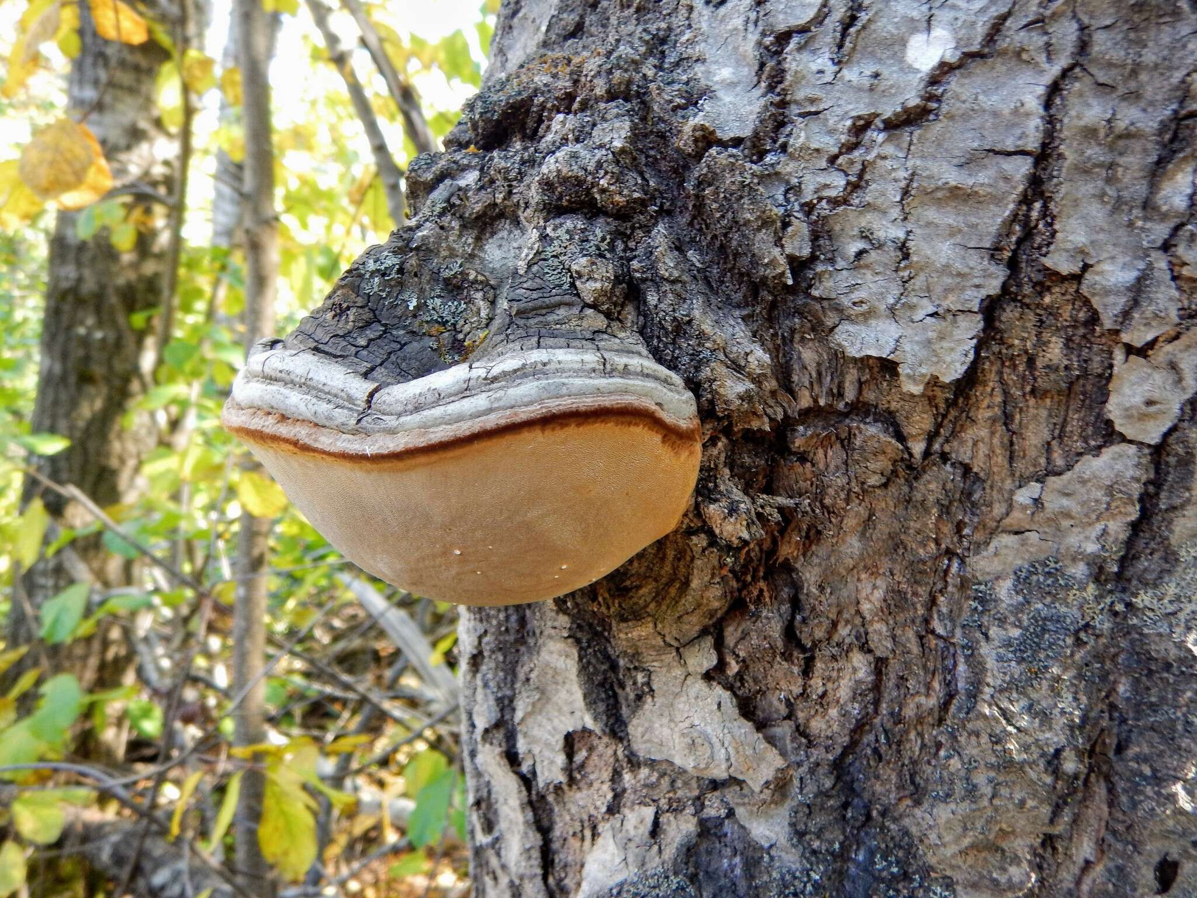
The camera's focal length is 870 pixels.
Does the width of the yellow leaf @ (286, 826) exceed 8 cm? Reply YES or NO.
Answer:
NO
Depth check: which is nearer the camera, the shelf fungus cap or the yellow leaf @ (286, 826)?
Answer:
the shelf fungus cap
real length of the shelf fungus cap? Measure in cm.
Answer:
12.1 cm
